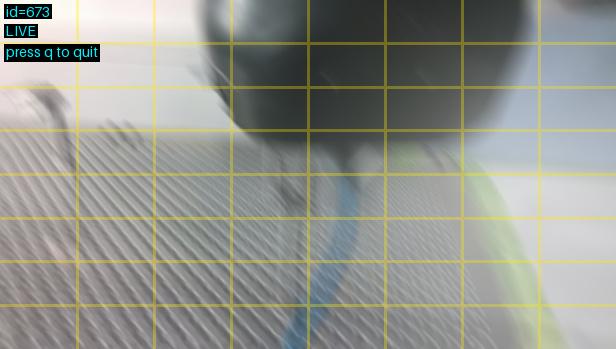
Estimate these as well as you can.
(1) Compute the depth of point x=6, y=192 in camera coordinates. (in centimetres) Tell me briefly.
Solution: Somewhere near 55.1 cm.
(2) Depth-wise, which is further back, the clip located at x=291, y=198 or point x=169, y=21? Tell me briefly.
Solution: Point x=169, y=21 is the more distant one.
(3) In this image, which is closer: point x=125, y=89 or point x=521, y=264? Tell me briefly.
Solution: Looks like point x=521, y=264.
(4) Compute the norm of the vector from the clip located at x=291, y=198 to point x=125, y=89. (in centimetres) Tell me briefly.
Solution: 100.7 cm or so.
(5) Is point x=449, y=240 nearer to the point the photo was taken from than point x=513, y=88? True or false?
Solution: True
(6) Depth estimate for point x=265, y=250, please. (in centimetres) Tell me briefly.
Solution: It's 47.0 cm away.
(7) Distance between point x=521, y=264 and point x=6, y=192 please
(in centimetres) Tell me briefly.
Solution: They're about 61.6 cm apart.
